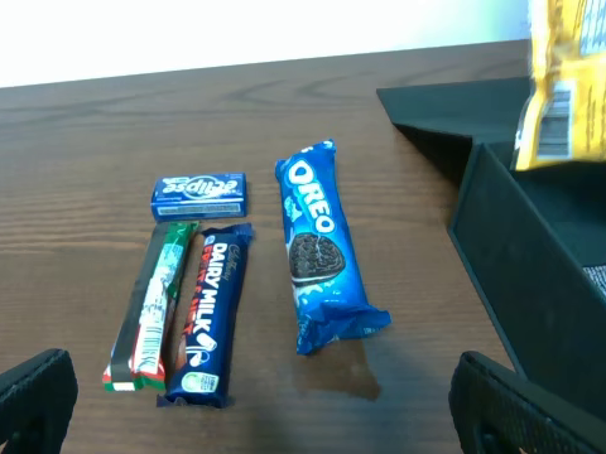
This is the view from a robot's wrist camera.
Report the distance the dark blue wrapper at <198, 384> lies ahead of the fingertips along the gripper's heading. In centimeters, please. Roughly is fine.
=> About 9cm
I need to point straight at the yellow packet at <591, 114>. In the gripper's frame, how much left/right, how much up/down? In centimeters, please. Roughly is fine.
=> 18cm to the right, then 3cm up
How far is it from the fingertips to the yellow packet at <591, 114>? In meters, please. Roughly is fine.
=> About 0.23m
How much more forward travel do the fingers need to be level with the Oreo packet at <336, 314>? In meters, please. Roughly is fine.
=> About 0.11m
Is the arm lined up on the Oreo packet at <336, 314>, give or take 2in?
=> No
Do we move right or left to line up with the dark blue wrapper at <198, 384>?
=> Left
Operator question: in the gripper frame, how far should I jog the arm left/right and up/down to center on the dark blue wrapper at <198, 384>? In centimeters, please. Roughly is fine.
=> 3cm to the left, then 10cm down
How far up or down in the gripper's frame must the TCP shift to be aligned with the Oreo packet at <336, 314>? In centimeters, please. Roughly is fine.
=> 7cm down
